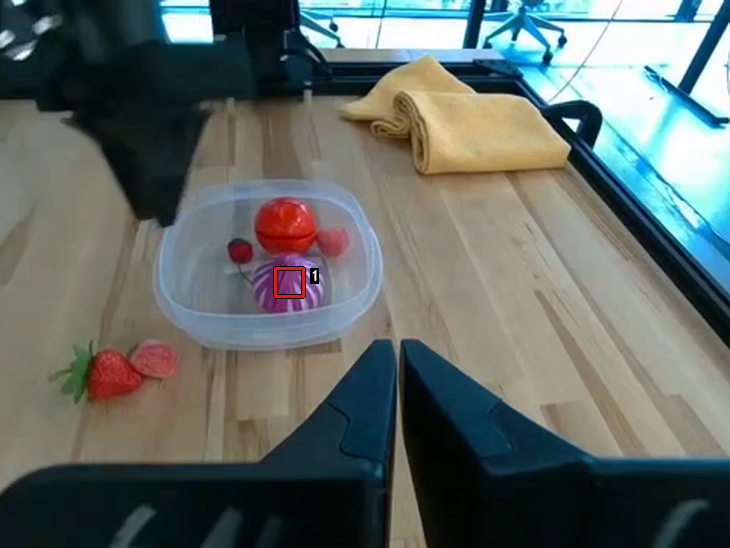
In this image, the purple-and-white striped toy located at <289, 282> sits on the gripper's left.
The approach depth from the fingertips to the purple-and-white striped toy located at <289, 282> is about 26.6 cm.
